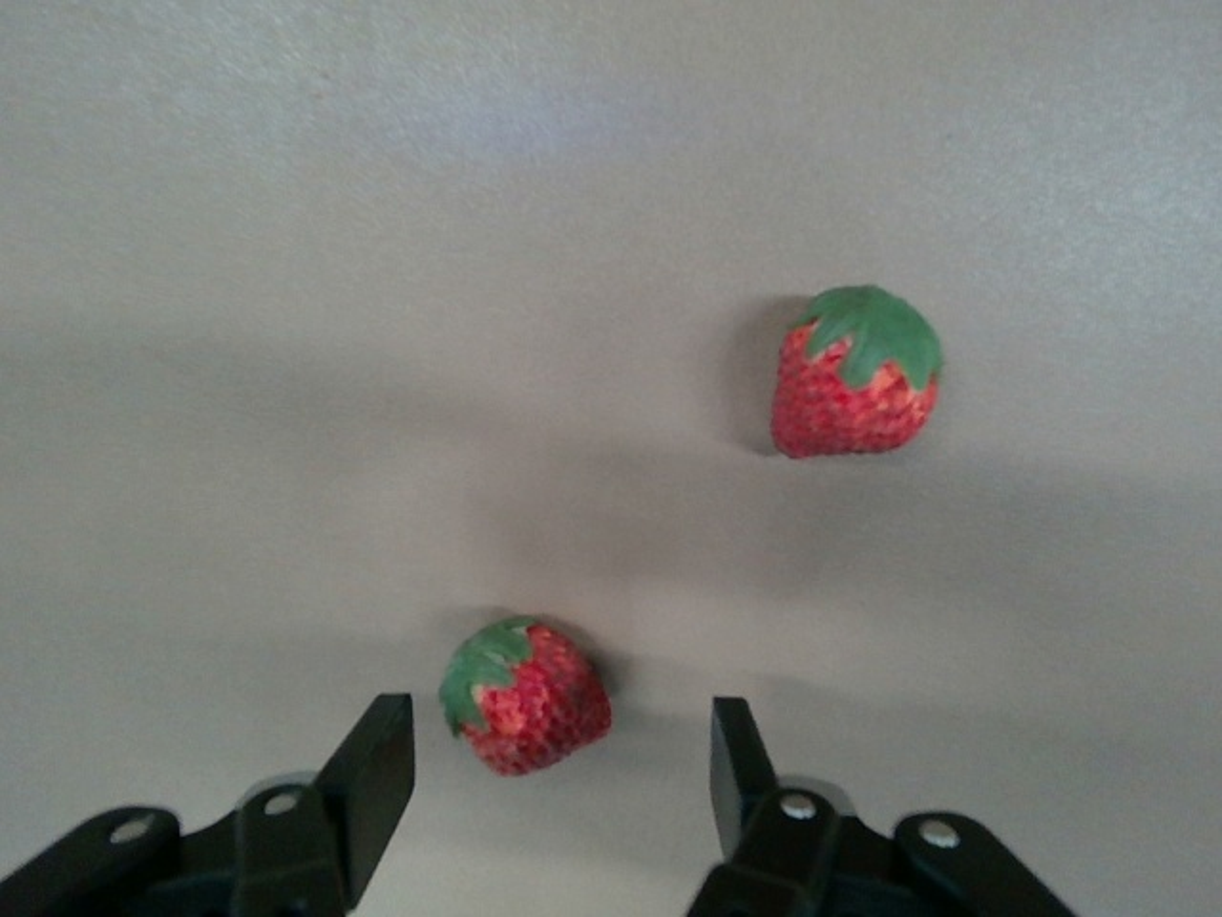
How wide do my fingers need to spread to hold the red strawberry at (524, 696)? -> 33 mm
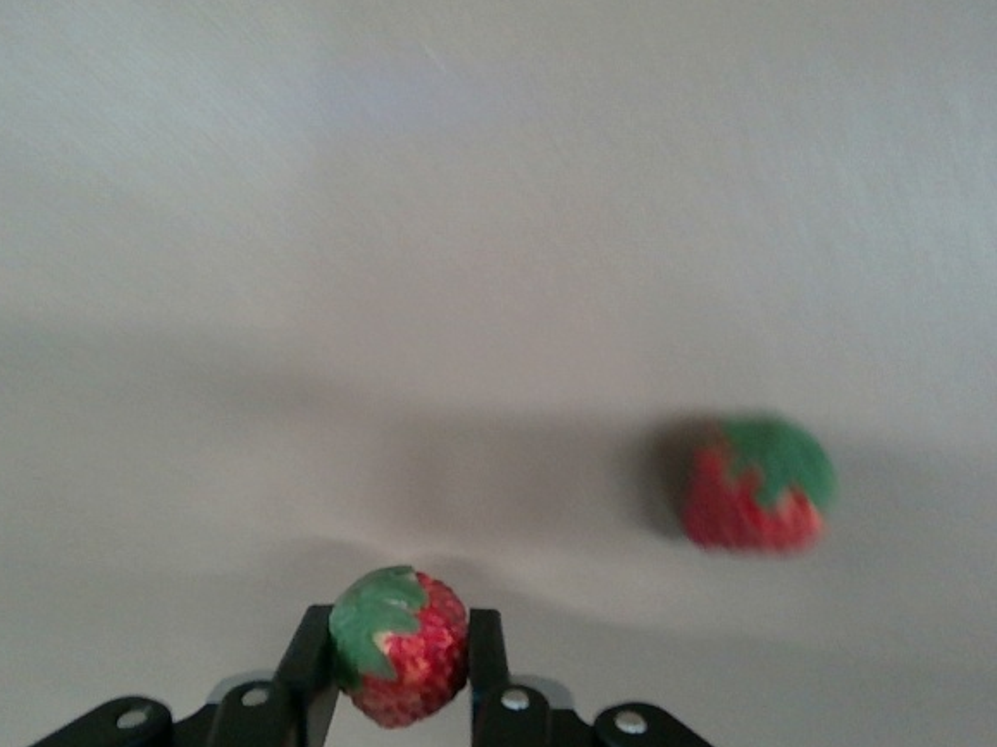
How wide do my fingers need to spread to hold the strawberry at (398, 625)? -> 27 mm
